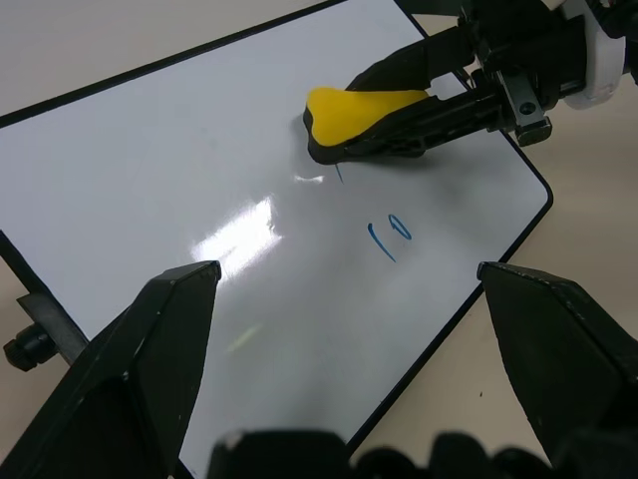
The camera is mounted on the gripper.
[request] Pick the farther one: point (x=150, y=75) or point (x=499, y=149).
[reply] point (x=499, y=149)
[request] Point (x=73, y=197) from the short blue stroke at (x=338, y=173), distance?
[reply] about 12.6 cm
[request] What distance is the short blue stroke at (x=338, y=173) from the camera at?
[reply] about 21.6 cm
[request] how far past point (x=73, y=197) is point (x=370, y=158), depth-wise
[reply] about 6.4 cm
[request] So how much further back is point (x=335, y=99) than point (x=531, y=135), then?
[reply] about 3.8 cm
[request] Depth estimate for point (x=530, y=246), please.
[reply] about 25.4 cm
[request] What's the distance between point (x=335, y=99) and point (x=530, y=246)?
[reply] about 16.0 cm
